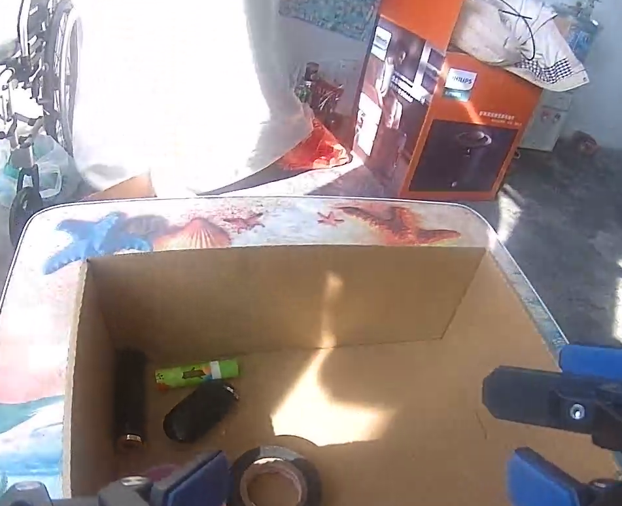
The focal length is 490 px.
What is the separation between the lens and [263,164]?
1.40m

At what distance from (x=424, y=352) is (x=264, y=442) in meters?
0.18

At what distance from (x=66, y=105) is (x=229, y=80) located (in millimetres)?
527

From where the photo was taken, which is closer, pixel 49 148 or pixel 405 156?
pixel 49 148

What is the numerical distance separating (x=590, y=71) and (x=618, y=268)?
1.30m

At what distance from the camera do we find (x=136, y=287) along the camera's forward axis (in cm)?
33.3

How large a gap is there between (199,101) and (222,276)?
0.94m

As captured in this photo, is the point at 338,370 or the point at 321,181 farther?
the point at 321,181

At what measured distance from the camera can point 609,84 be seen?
2301 millimetres

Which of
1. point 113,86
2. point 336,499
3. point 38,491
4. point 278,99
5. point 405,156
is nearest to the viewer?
point 38,491

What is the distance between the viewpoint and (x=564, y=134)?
2.47 meters

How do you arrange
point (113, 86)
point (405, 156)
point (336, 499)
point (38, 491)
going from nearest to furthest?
point (38, 491) < point (336, 499) < point (113, 86) < point (405, 156)

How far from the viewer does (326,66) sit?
6.439 feet

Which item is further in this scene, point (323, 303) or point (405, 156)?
point (405, 156)

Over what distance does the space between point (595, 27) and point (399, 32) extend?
1.13m

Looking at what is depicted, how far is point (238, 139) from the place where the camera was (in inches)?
49.51

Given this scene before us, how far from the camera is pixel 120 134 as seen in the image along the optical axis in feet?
4.03

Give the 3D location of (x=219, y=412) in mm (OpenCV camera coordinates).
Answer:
(-71, 118, 350)

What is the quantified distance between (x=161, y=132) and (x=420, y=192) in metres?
0.83

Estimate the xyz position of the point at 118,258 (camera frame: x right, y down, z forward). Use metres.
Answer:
(-0.131, 0.000, 0.315)

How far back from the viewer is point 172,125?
3.977 feet

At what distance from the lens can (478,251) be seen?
15.29 inches

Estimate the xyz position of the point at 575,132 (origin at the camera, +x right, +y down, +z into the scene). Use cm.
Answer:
(148.1, -75.6, 247.0)
